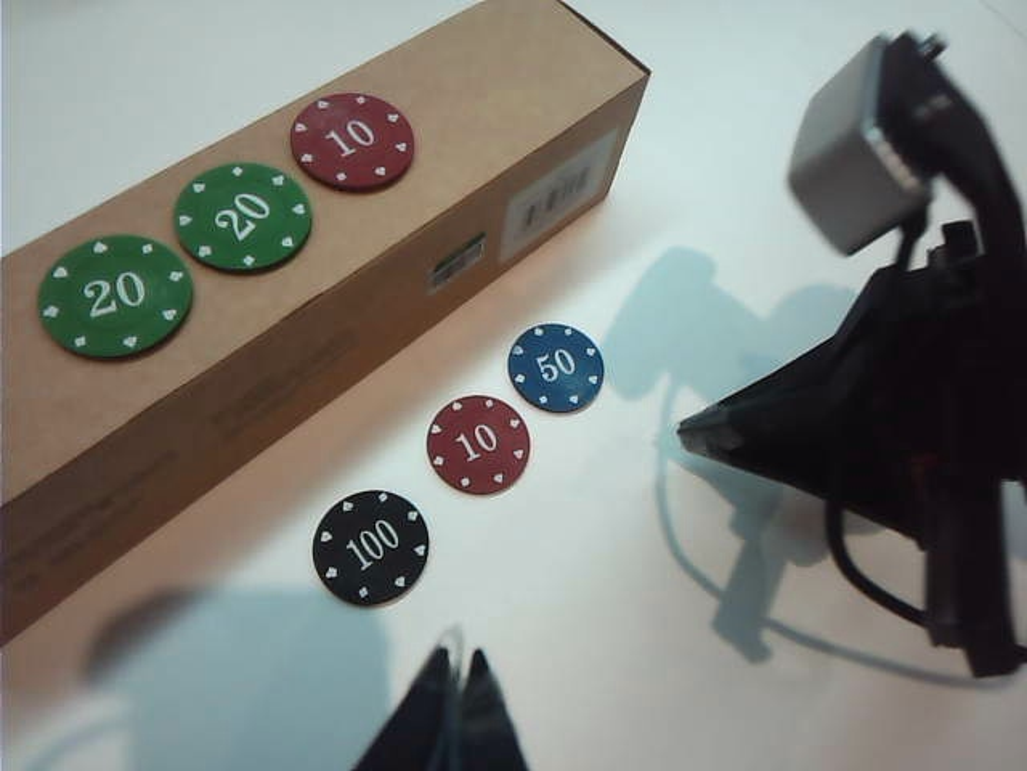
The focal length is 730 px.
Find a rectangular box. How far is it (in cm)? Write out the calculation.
Pixel: (519, 97)
Opposite edges: (182, 162), (347, 386)
Size in pixels = √((347 - 182)² + (386 - 162)²) = 278 px
Physical size ≈ 8.9 cm
Distance = focal length · physical size / size in pixels = 730 · 8.9 / 278 = 23.4 cm
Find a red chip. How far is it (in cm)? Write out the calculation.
Pixel: (350, 137)
Opposite edges: (291, 142), (413, 142)
Size in pixels = 413 - 291 = 122 px
Physical size ≈ 3.8 cm
Distance = focal length · physical size / size in pixels = 730 · 3.8 / 122 = 22.7 cm
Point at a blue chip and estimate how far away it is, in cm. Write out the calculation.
Pixel: (554, 365)
Opposite edges: (514, 347), (599, 389)
Size in pixels = √((599 - 514)² + (389 - 347)²) = 95 px
Physical size ≈ 3.8 cm
Distance = focal length · physical size / size in pixels = 730 · 3.8 / 95 = 29.2 cm
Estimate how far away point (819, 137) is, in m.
0.172
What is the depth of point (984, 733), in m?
0.257
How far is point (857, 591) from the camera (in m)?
0.271
